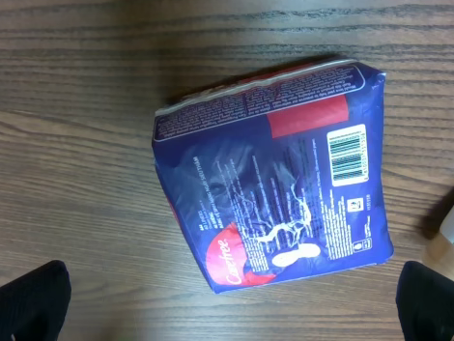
fingertips to the barcode seen at column 347, row 143 under 0.04 m?
=> nope
What 3D move, in the hand's own frame, puts the fingertips on the pack seen at column 268, row 143? Round it.
=> right: 0.02 m, up: 0.02 m and forward: 0.07 m
